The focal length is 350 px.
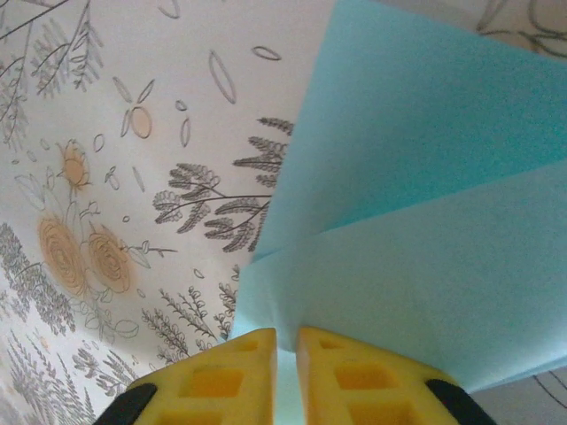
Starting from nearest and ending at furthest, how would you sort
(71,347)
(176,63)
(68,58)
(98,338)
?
(176,63), (68,58), (98,338), (71,347)

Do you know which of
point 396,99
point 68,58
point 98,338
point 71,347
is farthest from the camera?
point 71,347

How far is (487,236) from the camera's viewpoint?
0.061m

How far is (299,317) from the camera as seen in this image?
8.9 centimetres

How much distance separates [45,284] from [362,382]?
0.598 feet

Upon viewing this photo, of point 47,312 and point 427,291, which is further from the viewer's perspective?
point 47,312

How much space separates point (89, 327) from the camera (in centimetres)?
16.7

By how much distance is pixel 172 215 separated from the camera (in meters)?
0.107

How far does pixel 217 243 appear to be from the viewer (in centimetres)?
9.9

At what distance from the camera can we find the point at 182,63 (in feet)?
0.285

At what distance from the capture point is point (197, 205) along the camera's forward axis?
3.92 inches

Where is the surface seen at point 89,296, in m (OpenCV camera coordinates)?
(-0.090, 0.038, 0.157)

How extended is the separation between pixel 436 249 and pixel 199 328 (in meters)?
0.084

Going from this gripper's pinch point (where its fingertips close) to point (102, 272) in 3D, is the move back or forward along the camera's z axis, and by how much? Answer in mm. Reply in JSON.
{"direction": "forward", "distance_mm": 50}

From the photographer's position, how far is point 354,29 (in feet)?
0.205

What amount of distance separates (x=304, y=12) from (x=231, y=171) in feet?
0.131

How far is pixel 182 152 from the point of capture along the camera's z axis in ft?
0.316

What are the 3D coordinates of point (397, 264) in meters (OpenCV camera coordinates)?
(0.023, 0.011, 0.071)

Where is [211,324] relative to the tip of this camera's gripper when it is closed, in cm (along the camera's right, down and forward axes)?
(-2.6, 0.1, 1.9)

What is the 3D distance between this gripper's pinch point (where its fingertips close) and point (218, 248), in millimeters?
33

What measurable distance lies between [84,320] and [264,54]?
0.525ft

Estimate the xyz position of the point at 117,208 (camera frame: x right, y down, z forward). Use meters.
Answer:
(-0.060, -0.001, 0.123)

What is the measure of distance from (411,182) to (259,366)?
4.7cm

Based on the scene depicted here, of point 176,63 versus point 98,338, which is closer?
point 176,63

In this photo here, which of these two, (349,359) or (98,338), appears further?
(98,338)

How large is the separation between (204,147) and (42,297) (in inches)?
6.51

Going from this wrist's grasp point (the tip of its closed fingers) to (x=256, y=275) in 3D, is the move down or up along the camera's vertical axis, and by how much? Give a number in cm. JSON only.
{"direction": "up", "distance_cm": 1.8}
